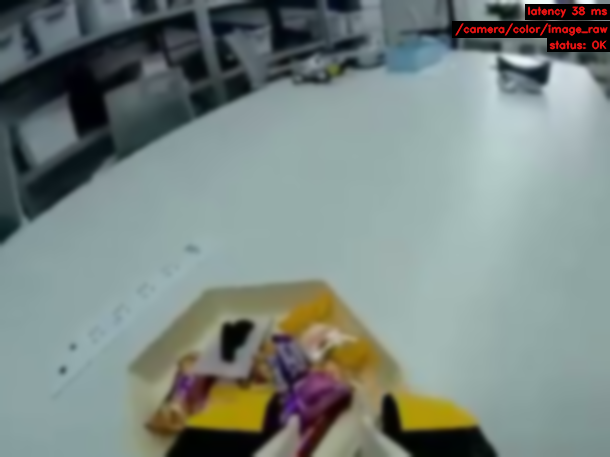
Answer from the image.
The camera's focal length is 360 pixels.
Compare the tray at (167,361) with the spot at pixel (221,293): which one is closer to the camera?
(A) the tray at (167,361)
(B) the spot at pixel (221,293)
(A)
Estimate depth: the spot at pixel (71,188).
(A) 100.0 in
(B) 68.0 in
(B)
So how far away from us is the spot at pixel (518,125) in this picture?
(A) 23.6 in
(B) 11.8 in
(A)
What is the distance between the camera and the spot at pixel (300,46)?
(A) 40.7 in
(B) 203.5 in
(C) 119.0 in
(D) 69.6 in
(C)
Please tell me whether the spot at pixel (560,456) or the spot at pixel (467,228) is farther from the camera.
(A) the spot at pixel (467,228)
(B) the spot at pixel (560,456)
(A)
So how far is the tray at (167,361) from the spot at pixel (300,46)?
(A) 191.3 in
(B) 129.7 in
(B)
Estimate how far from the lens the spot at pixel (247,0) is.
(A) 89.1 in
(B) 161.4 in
(A)
